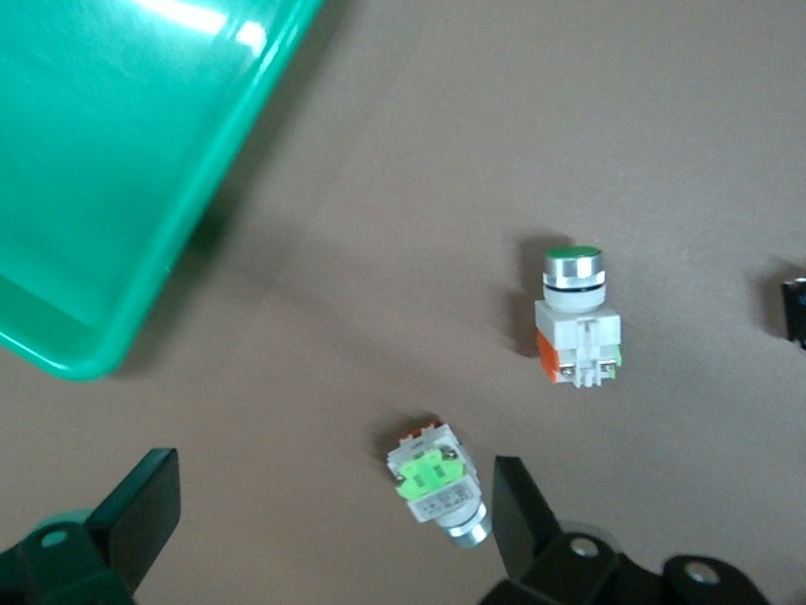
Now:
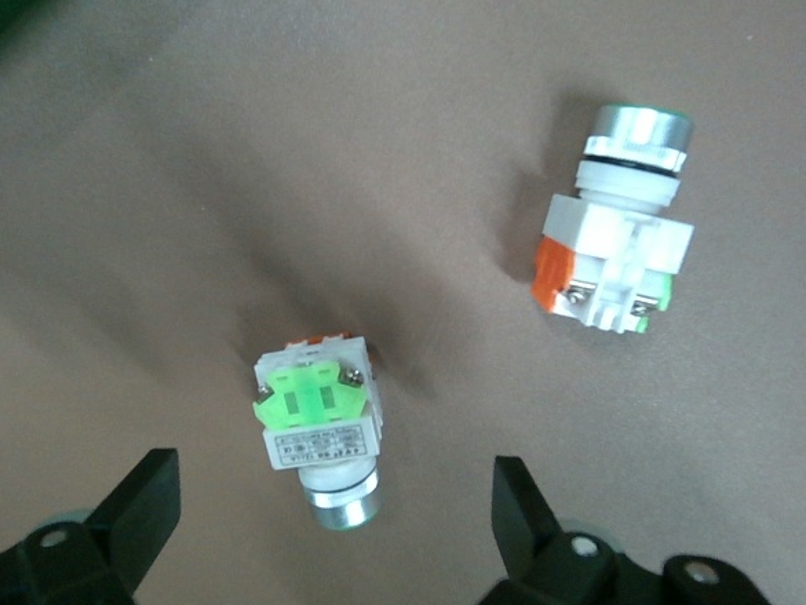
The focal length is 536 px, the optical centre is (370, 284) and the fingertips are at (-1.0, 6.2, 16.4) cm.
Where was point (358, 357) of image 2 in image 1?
[449, 439]
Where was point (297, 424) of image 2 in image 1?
[426, 492]
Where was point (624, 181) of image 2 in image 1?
[571, 300]
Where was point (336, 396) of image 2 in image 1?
[444, 468]
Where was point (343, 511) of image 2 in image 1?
[471, 534]
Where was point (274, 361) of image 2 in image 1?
[398, 457]
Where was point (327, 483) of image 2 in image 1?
[455, 520]
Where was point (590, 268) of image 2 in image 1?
[568, 355]
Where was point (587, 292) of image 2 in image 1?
[571, 368]
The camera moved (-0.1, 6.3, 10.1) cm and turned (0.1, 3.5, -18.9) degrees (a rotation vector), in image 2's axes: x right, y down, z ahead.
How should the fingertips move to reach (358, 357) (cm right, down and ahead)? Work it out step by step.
In image 1: (449, 439)
Lens distortion: small
With the camera's turn undone = (449, 439) rotated by (-0.1, -3.5, 18.9) degrees = (362, 451)
Shift in y = 451 - 357 = 94 px
Pixels from centre = 451 - 284 = 167 px
Depth = (focal length × move down - pixels from centre × move ahead) / shift = (536 × 6.3 - 167 × 10.1) / 94 = (3376.8 - 1686.7) / 94 = 1690.1 / 94 = 18.0 cm
Right of the camera = (x - centre x) × depth / focal length = (358 - 370) × 18.0 / 536 = -0.4 cm
Down from the camera = (y - centre y) × depth / focal length = (357 - 284) × 18.0 / 536 = 2.5 cm
Offset = (right, down, depth) - fingertips = (-0.4, 2.5, 18.0) - (-1.0, 6.2, 16.4) = (0.6, -3.7, 1.6) cm
Would closing now pinch that exact spot? no
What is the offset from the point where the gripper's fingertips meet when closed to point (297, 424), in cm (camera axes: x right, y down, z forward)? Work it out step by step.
In image 1: (426, 492)
Lens distortion: small
With the camera's turn undone = (426, 492) rotated by (-0.1, -3.5, 18.9) degrees = (323, 495)
Shift in y = 495 - 424 = 71 px
Pixels from centre = 495 - 284 = 211 px
Depth = (focal length × move down - pixels from centre × move ahead) / shift = (536 × 6.3 - 211 × 10.1) / 71 = (3376.8 - 2131.1) / 71 = 1245.7 / 71 = 17.5 cm
Right of the camera = (x - centre x) × depth / focal length = (297 - 370) × 17.5 / 536 = -2.4 cm
Down from the camera = (y - centre y) × depth / focal length = (424 - 284) × 17.5 / 536 = 4.6 cm
Offset = (right, down, depth) - fingertips = (-2.4, 4.6, 17.5) - (-1.0, 6.2, 16.4) = (-1.4, -1.6, 1.1) cm
Would closing now pinch that exact spot? maybe
